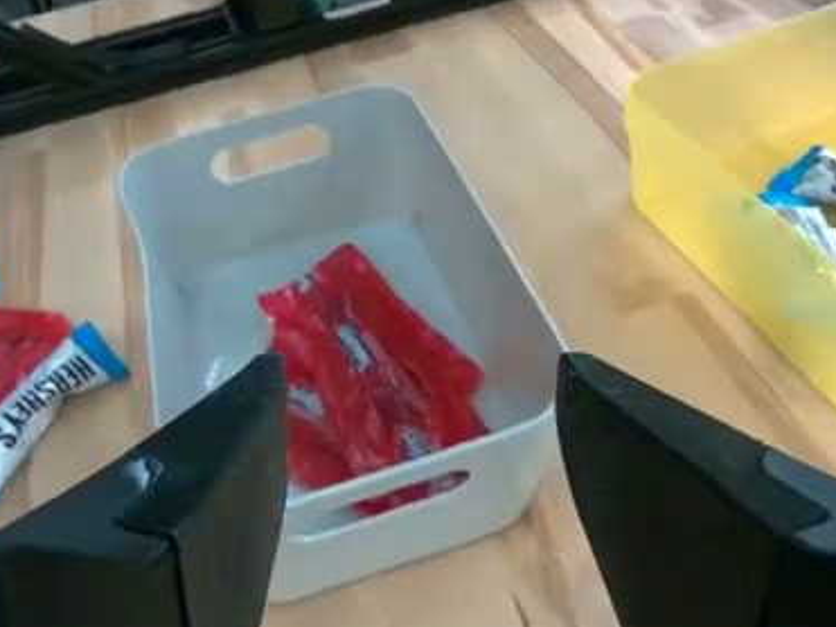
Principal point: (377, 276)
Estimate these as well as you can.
Find the displacement vector from the gripper fingertips to the red candy packet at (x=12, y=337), in centimetres, with components along the camera axes, x right, y up, z backward. -19.1, -1.8, -25.8
